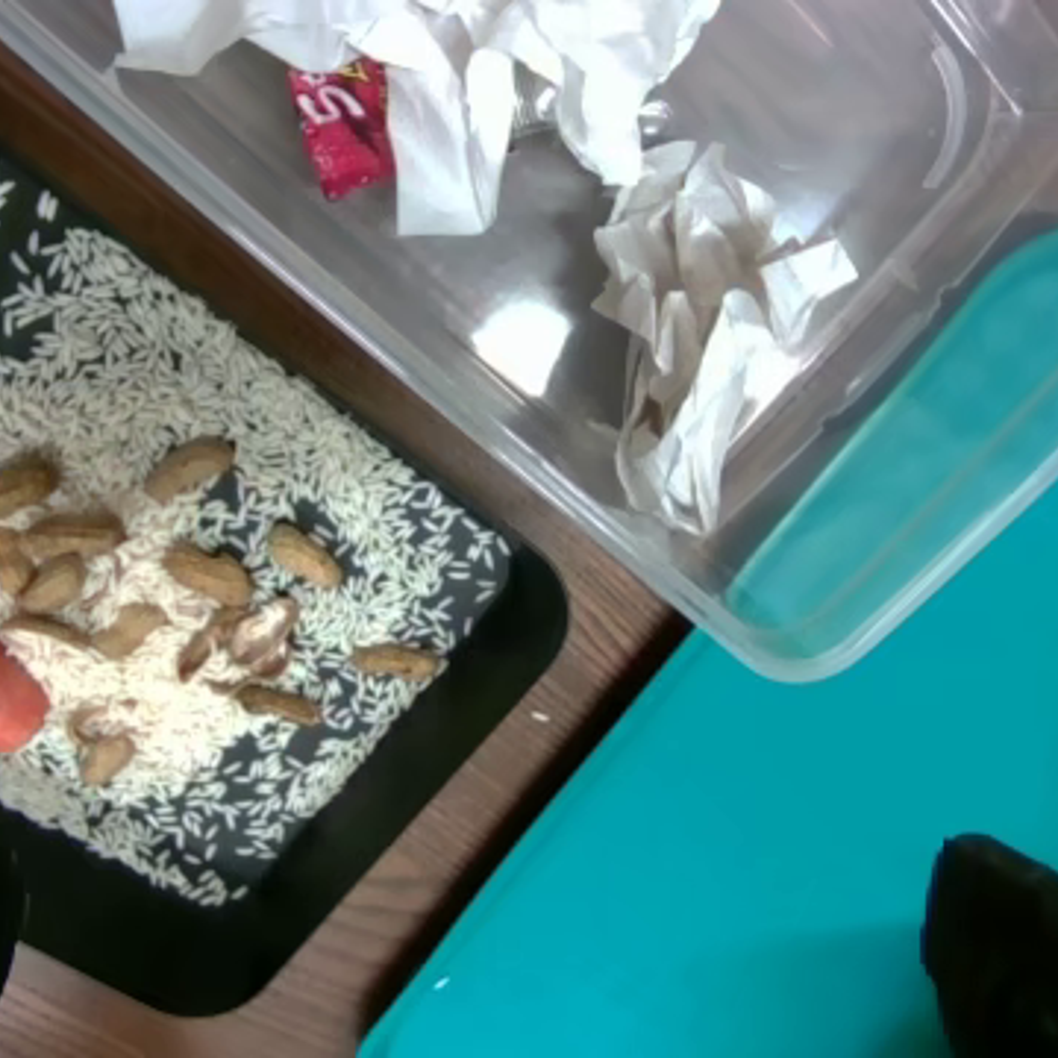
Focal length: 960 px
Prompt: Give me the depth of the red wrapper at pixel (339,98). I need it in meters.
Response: I'd estimate 0.22 m.

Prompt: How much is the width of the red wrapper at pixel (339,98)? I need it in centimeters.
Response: Probably around 2 cm.

